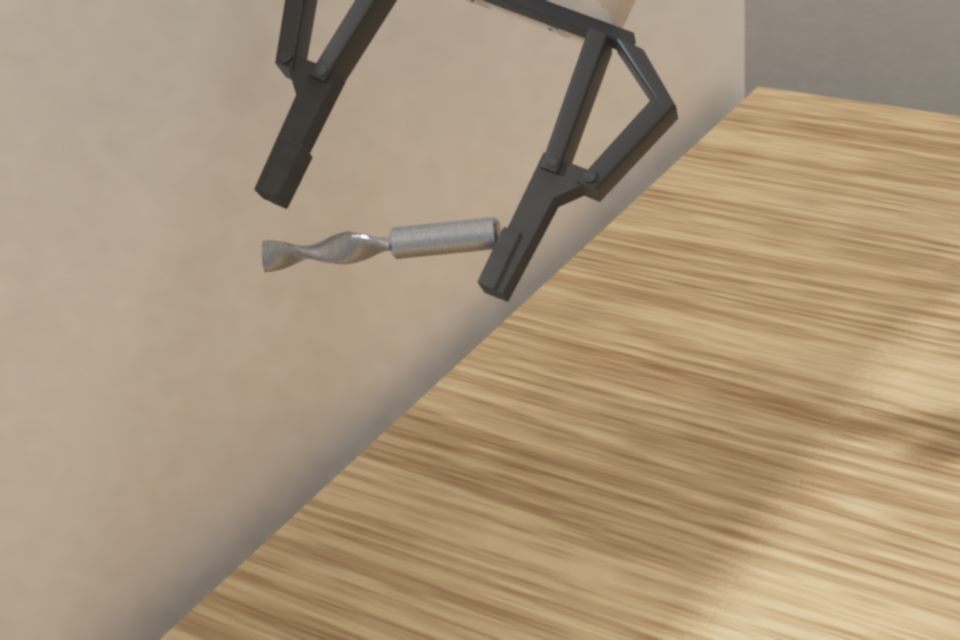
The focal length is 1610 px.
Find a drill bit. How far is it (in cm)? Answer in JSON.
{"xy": [396, 242], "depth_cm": 57.6}
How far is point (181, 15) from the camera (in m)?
0.60
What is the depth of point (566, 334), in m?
0.82
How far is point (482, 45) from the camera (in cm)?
79.0
